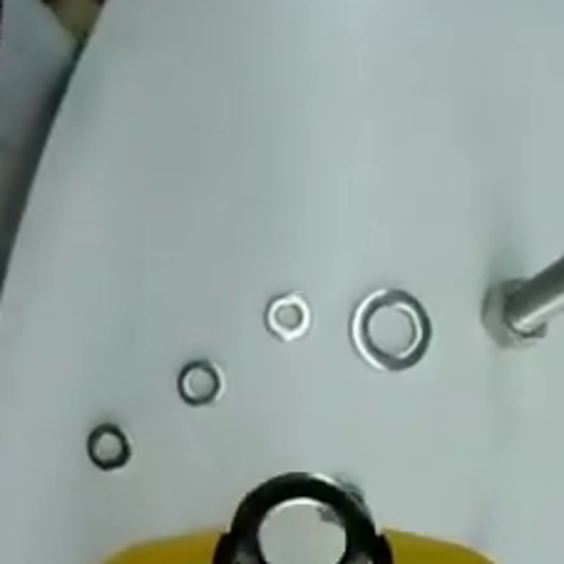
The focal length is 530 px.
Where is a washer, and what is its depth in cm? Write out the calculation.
Position in the image: (391, 299)
Edges: (391, 289), (391, 371)
Span in pixels = 371 − 289 = 82 px
Actual span ≈ 3.5 cm
Distance from the camera = focal length × actual span / span in pixels = 530 × 3.5 / 82 = 22.6 cm
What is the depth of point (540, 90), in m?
0.27
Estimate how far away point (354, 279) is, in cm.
22.7
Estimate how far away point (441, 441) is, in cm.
21.0
